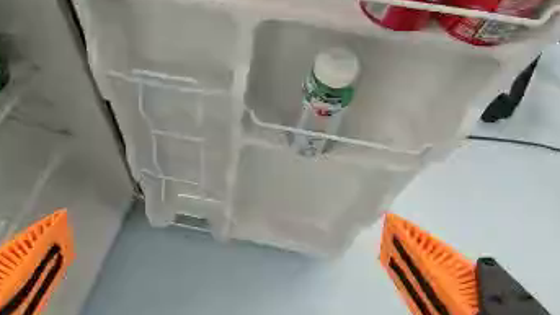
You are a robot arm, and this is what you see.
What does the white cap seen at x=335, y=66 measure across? 3.9cm
